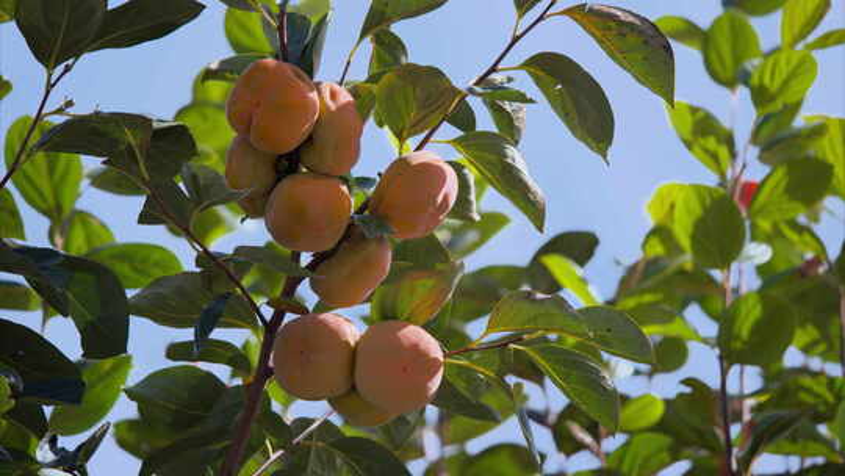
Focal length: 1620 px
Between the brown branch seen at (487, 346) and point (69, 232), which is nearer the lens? brown branch seen at (487, 346)
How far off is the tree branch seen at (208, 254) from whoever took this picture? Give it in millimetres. 1121
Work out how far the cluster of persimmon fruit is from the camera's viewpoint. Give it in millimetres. 1105
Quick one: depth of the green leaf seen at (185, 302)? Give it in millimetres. 1185
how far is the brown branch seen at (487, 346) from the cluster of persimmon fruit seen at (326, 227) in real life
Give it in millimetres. 183
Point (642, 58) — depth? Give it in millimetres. 1178
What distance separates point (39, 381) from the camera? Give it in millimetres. 1191
